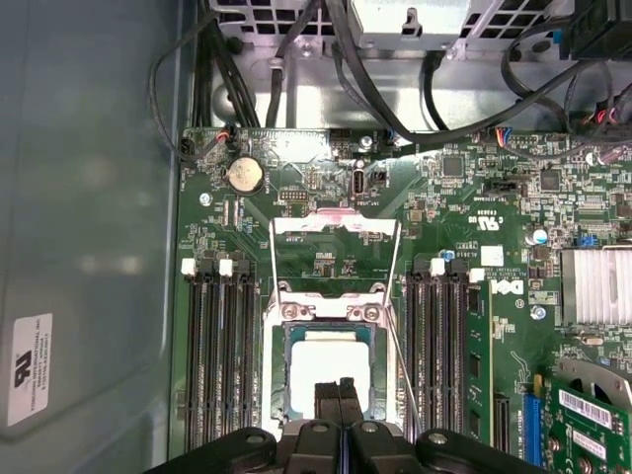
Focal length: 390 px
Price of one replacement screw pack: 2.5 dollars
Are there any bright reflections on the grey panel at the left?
Yes, a few soft bright spots
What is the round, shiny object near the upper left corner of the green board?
A coin cell battery
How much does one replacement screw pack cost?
One replacement screw pack costs 2.5 dollars.
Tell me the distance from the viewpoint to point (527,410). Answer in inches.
8.6 inches
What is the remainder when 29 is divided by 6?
5
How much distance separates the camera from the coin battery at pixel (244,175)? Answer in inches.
8.9 inches
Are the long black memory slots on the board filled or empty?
The long black memory slots look empty.
